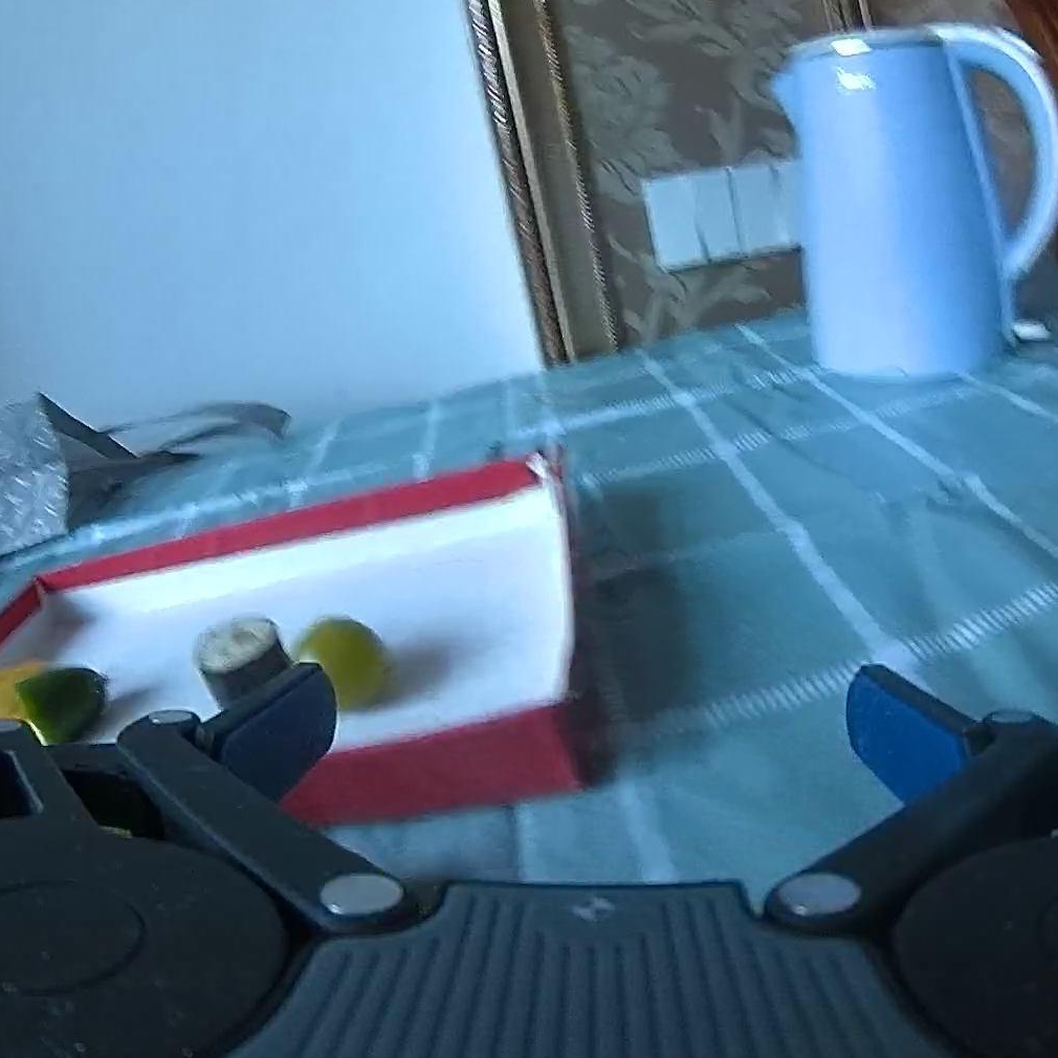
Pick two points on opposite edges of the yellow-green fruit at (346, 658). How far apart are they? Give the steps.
Physical size: about 3.5 cm
Edge pixels: (315, 623), (381, 697)
Size in pixels = sqrt((381 - 315)^2 + (697 - 623)^2) = 99 px
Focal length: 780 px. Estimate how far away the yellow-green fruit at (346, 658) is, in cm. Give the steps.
Distance = focal length * physical size / size in pixels = 780 * 3.5 / 99 = 27.6 cm
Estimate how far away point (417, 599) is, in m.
0.334
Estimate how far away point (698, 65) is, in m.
0.691
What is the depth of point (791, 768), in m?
0.205
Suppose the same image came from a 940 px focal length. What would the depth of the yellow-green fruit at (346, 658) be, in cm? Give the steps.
Distance = focal length * physical size / size in pixels = 940 * 3.5 / 99 = 33.2 cm
